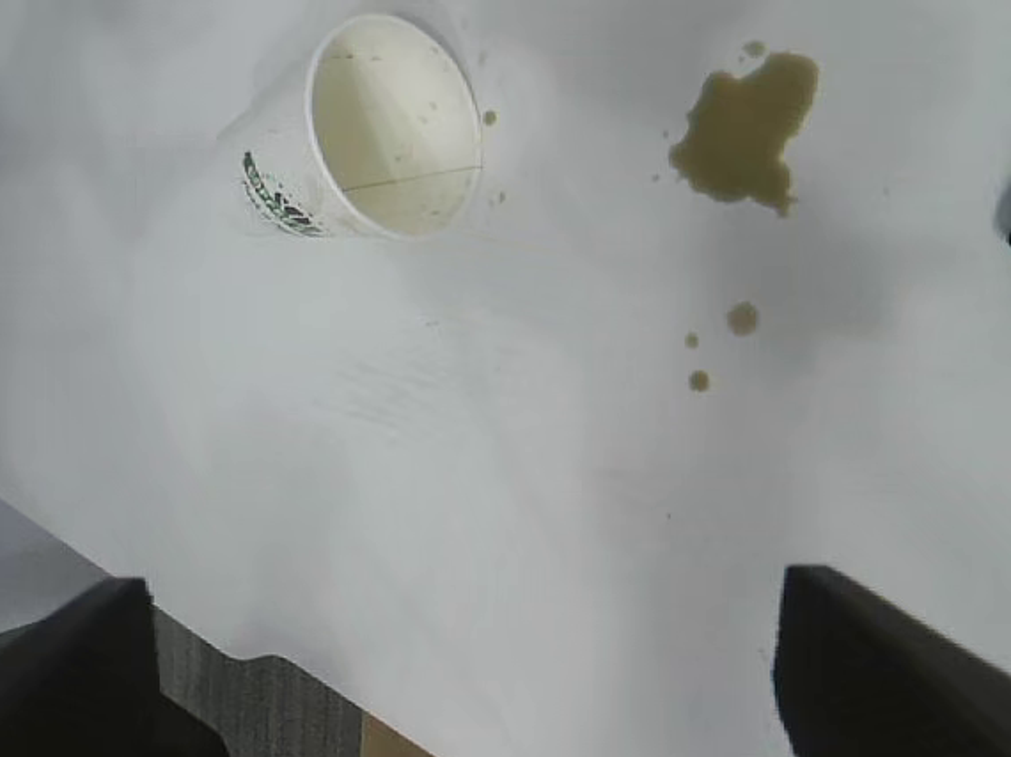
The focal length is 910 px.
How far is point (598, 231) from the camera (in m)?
0.347
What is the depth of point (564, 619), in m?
0.374
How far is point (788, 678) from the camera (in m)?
0.118
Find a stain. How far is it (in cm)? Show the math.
Position in the image: (744, 133)
Edge pixels: (690, 111), (797, 135)
Size in the image = √((797 − 690)² + (135 − 111)²) = 110 px
True size ≈ 3.8 cm
Distance from the camera = focal length × true size / size in the image = 910 × 3.8 / 110 = 31.4 cm
